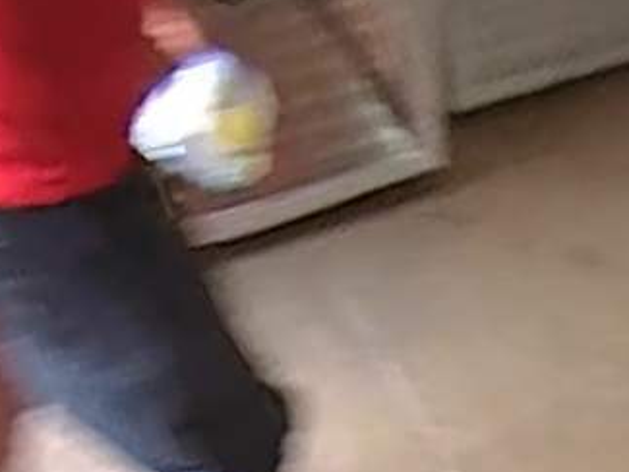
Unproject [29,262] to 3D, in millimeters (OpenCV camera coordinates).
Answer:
(-264, 25, 1171)

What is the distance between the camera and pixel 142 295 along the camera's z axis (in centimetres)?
121.0

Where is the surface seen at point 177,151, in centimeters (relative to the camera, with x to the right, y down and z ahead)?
(-17.8, -10.9, 164.4)

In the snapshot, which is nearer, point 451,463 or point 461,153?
point 451,463

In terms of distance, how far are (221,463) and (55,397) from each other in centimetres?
19.6

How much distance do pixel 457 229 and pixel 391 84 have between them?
0.345 metres

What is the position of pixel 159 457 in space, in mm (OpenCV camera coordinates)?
(-170, 241, 1406)

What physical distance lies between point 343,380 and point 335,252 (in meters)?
0.369

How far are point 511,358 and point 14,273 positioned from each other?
120.8 centimetres

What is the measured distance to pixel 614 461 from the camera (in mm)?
2080

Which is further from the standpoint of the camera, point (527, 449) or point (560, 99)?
point (560, 99)

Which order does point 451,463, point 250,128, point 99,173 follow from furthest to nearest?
point 451,463 → point 250,128 → point 99,173

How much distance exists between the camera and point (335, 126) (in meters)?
2.557

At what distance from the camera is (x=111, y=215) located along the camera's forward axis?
1.130m

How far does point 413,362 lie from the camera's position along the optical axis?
222.7 cm

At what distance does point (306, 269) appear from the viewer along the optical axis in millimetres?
2435

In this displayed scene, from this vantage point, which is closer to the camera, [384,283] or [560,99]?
[384,283]

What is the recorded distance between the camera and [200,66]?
1593 mm

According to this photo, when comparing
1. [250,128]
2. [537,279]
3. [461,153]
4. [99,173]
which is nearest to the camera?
[99,173]

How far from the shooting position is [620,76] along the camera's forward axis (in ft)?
9.480

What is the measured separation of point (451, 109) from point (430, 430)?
0.842 m

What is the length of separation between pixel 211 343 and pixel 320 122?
1.301m

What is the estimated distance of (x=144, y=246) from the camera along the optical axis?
116.1cm
